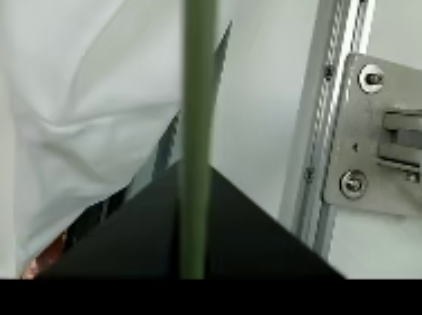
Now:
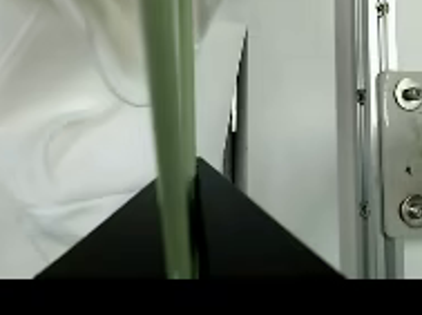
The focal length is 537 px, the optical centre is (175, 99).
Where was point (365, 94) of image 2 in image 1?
[332, 71]
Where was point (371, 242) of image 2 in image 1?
[309, 204]
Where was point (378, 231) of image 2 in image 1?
[317, 196]
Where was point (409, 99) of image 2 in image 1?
[371, 83]
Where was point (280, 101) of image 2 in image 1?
[254, 63]
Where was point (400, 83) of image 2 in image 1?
[366, 67]
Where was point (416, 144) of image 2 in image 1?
[368, 124]
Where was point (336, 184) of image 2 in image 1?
[289, 147]
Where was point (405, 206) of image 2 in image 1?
[345, 178]
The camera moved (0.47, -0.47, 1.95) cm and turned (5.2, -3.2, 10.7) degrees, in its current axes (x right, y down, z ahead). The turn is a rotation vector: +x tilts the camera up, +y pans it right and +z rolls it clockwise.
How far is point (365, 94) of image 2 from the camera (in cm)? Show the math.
In image 1: (332, 71)
Lens distortion: small
With the camera's turn undone = (332, 71) rotated by (-5.2, 3.2, -10.7) degrees = (361, 88)
Disparity in y = 88 - 94 = -6 px, too small to triangulate
Depth by eye ≈ 32.2 cm
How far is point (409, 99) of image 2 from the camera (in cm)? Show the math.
In image 1: (371, 83)
Lens distortion: small
With the camera's turn undone = (371, 83) rotated by (-5.2, 3.2, -10.7) degrees = (403, 92)
Disparity in y = 92 - 99 = -7 px, too small to triangulate
Depth by eye ≈ 31.5 cm
